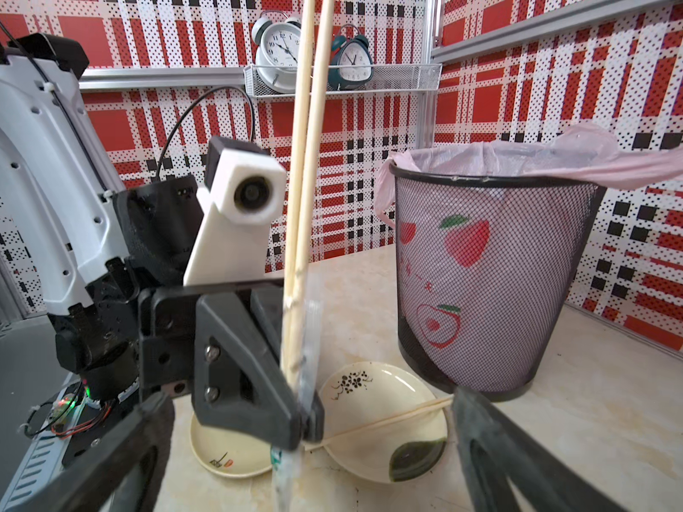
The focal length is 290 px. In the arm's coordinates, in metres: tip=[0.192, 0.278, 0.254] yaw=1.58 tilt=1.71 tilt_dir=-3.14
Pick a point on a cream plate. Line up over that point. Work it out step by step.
Cream plate: at (370, 390)
Where the gripper would land: below the picture
Offset right in the picture: about 0.075 m
Offset up in the picture: about 0.243 m
Picture right, in the arm's axes = (cos(yaw), sin(yaw)) = (cos(1.58), sin(1.58)) = (-0.009, 1.000)
Picture up, in the arm's axes = (-sin(yaw), cos(yaw)) = (-1.000, -0.009)
Move = offset right * picture right + offset up * picture up = 0.075 * (-0.009, 1.000) + 0.243 * (-1.000, -0.009) = (-0.244, 0.073) m
Target = tip + move = (0.192, 0.278) + (-0.244, 0.073) = (-0.052, 0.351) m
Distance to move = sqrt((-0.244)^2 + 0.073^2) = 0.255 m
Lined up before moving (within 0.02 m)? 0.255 >= 0.02, so no
